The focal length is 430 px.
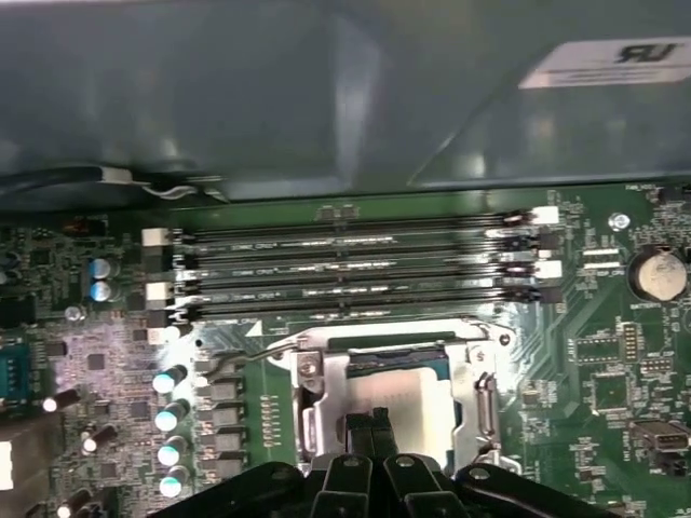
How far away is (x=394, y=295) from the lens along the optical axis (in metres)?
0.176

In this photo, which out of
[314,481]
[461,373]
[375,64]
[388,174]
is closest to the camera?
[375,64]

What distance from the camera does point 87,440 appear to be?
6.41 inches

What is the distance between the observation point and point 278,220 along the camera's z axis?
0.574 ft

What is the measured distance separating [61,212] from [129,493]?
0.117m

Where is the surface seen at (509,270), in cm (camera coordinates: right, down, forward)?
(6.8, 0.3, 17.4)

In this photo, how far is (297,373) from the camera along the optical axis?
173mm

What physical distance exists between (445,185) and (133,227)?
0.128 metres

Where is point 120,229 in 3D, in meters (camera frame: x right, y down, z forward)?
(-0.091, -0.014, 0.175)

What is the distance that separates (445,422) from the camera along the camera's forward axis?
0.171 meters

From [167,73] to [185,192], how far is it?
9.2 cm

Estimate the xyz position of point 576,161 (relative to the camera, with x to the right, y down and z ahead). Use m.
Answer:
(0.077, -0.034, 0.142)

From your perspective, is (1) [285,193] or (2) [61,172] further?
(1) [285,193]

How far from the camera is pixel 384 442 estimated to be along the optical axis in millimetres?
129

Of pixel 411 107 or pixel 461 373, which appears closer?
pixel 411 107

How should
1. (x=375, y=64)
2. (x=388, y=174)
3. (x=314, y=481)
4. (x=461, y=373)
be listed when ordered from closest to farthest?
1. (x=375, y=64)
2. (x=314, y=481)
3. (x=388, y=174)
4. (x=461, y=373)

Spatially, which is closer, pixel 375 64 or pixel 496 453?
pixel 375 64

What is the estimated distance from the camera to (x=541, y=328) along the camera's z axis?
17.9 cm

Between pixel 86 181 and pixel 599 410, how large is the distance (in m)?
0.211

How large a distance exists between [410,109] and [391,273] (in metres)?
0.095

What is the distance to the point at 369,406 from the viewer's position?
16.8 centimetres

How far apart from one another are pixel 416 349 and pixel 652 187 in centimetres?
12.2

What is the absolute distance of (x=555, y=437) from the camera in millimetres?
180
